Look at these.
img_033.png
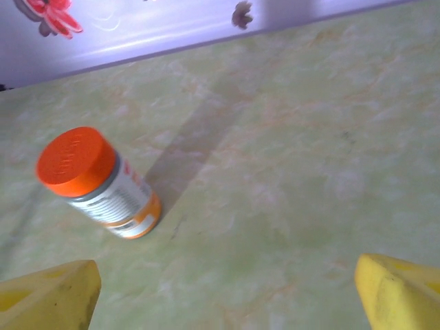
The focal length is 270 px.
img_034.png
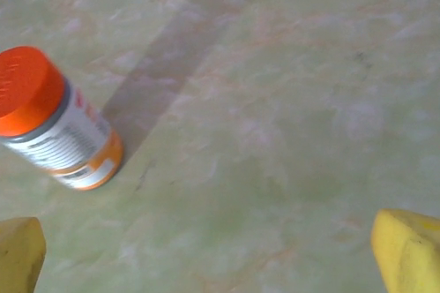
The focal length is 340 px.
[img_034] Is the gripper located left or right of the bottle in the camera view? right
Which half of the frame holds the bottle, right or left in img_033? left
